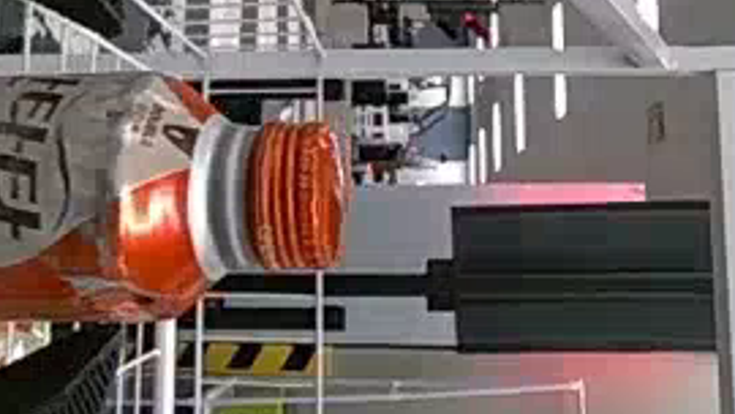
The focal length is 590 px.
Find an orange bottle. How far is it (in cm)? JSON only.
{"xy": [74, 197], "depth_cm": 12.5}
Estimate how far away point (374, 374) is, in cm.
200.9
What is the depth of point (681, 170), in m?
3.470
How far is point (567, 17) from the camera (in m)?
5.844
